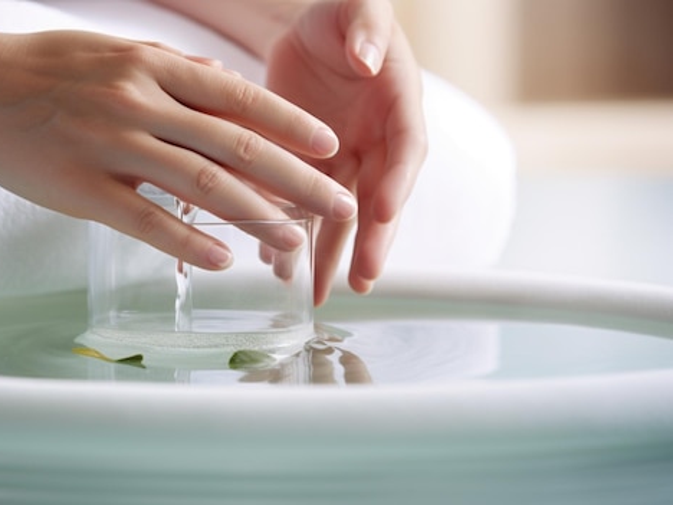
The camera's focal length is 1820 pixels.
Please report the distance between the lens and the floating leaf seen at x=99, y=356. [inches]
27.5 inches.
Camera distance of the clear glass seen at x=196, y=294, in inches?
30.2 inches.
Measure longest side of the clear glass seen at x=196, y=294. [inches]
3.6 inches.
